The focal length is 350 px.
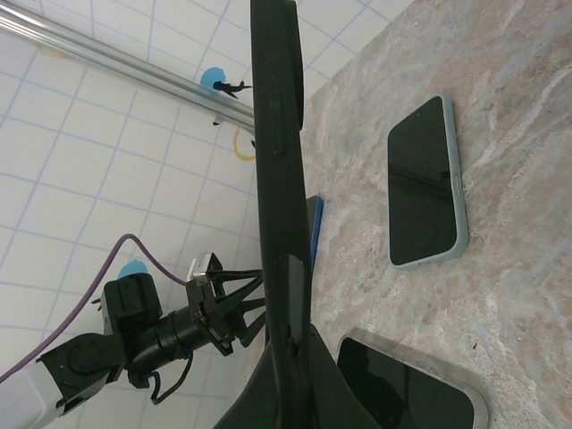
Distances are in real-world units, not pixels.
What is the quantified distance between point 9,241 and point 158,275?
0.222m

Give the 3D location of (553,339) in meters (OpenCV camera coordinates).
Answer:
(0.142, 0.067, 0.186)

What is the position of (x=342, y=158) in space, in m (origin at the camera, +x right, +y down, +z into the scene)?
(0.069, -0.073, 0.457)

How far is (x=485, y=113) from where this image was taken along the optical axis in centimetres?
27.0

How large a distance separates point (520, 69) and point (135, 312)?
1.551 ft

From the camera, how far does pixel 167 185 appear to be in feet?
2.109

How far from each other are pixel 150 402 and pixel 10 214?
367mm

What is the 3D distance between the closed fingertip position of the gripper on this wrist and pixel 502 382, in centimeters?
17.5

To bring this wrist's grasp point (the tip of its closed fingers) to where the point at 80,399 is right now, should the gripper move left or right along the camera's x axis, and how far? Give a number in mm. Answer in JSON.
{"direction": "left", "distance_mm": 224}

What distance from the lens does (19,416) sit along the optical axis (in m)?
0.328

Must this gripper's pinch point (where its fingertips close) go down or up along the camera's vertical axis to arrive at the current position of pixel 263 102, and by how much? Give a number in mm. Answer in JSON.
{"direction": "up", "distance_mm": 60}

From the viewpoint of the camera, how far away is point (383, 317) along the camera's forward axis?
30.4 cm

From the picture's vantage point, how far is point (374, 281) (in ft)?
1.085

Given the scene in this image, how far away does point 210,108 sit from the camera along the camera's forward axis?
687 millimetres

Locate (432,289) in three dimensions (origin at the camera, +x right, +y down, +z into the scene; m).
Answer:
(0.109, 0.057, 0.267)

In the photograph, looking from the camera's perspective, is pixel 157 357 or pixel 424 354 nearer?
pixel 424 354

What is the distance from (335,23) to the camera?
1.594 ft

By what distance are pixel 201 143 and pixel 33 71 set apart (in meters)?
0.294

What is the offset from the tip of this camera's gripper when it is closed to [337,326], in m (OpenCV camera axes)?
(0.047, 0.080, 0.266)

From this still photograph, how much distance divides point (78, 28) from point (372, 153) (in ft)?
1.773

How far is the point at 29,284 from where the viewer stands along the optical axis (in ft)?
1.712

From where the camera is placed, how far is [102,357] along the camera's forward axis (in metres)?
0.381

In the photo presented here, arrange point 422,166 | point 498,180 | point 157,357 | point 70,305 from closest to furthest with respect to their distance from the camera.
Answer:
point 498,180
point 422,166
point 157,357
point 70,305

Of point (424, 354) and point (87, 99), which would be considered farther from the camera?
point (87, 99)

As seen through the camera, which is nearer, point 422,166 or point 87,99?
point 422,166

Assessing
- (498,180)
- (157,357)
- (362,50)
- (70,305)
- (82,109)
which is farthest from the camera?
(82,109)

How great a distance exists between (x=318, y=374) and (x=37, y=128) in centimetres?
67.1
